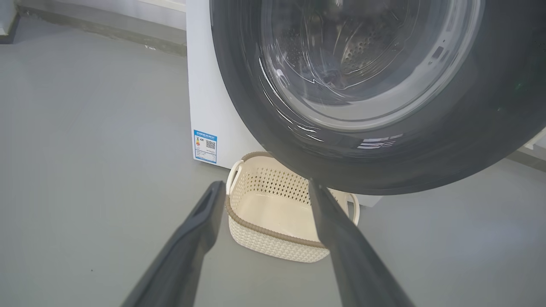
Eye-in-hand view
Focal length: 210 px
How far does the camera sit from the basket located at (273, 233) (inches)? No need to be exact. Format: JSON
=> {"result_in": 15}
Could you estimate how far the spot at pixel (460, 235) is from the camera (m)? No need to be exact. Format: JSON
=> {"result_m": 0.66}
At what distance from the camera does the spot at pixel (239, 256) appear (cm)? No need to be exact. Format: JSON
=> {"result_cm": 47}
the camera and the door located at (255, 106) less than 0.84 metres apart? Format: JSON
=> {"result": true}
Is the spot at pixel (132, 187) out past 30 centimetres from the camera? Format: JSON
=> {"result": true}
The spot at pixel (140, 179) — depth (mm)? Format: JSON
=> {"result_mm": 556}
